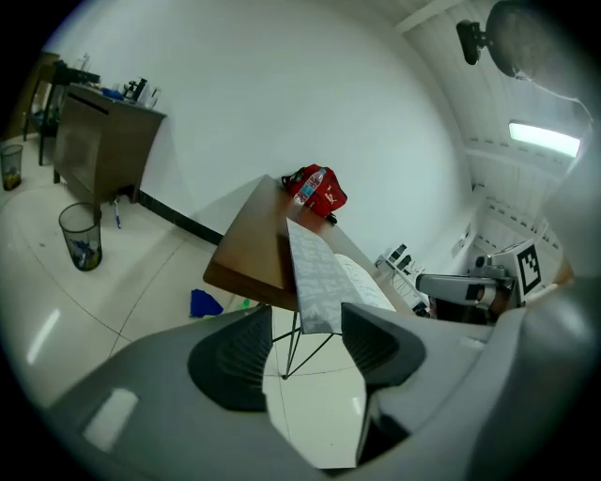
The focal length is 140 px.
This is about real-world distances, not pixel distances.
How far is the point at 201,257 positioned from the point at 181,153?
0.756 metres

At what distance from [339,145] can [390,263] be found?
128.8cm

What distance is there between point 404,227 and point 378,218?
44.4 cm

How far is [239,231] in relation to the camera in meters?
0.161

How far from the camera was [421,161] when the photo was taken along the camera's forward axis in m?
1.072

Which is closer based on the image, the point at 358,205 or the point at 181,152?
the point at 181,152

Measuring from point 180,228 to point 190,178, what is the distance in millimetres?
427

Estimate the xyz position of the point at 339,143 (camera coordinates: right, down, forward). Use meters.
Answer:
(0.263, -0.699, 0.903)

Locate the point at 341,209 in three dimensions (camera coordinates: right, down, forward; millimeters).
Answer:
(324, -247, 1172)

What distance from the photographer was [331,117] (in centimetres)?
80.3

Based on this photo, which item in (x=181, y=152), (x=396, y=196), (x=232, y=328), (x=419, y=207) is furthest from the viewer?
(x=419, y=207)

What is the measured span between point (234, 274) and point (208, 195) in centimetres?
106.6

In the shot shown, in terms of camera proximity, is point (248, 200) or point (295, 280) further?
point (248, 200)

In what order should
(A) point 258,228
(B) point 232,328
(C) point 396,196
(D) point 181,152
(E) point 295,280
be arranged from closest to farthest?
(B) point 232,328 → (E) point 295,280 → (A) point 258,228 → (D) point 181,152 → (C) point 396,196

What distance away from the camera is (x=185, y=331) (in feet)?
0.165

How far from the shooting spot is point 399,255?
4.634 feet

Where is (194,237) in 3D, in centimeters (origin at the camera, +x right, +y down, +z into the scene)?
(-89.4, -1.4, 100.3)

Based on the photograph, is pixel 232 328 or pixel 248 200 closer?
pixel 232 328

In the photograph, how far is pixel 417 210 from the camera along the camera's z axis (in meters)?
1.360

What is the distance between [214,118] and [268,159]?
0.459 m

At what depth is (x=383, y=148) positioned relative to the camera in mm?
969

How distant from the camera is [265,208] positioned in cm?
29.1

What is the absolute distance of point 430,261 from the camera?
72.10 inches
